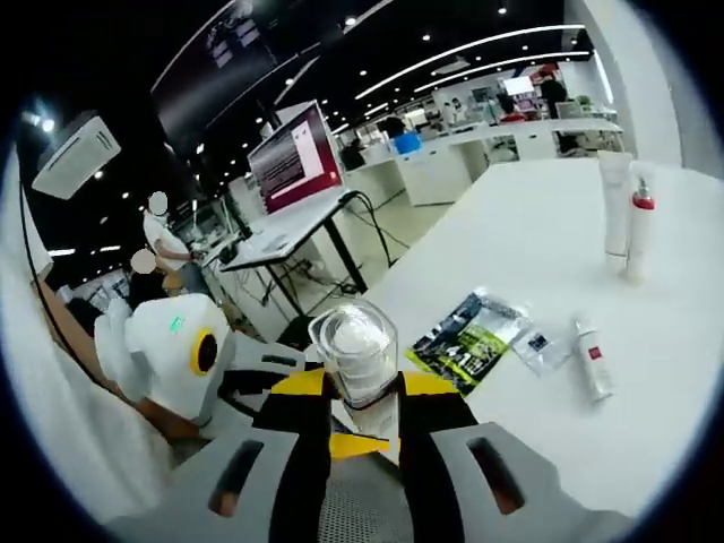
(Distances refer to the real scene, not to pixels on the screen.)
(1) What distance is there between point x=377, y=251 and point x=514, y=429?
Solution: Point x=377, y=251 and point x=514, y=429 sit about 2373 mm from each other.
(2) What distance is there between point x=456, y=181 and point x=362, y=345?
Solution: Point x=456, y=181 and point x=362, y=345 sit about 2915 mm from each other.
(3) What distance is there between point x=526, y=286 and point x=272, y=108?
Solution: Point x=526, y=286 and point x=272, y=108 sit about 769 mm from each other.
(4) Find the depth of point x=386, y=91.
Solution: In camera coordinates, point x=386, y=91 has a depth of 4532 mm.
